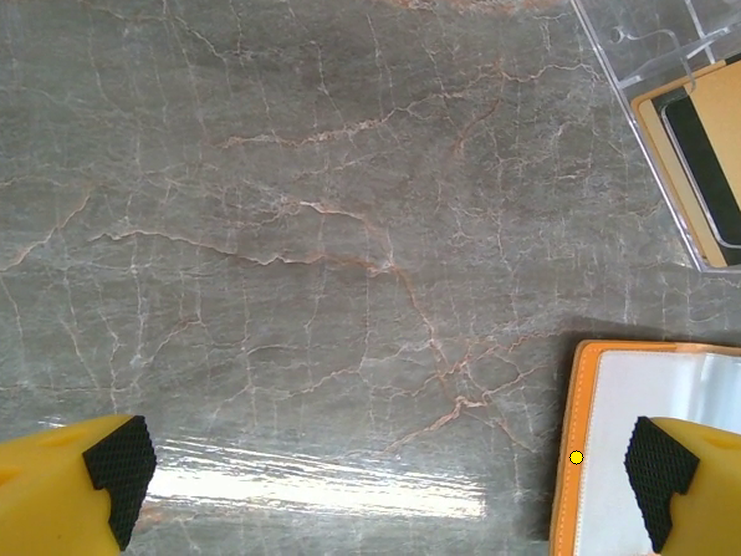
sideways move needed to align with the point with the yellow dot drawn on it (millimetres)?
80 millimetres right.
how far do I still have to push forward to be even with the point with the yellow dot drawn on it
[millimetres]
~81 millimetres.
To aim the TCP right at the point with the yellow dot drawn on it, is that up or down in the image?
Down.
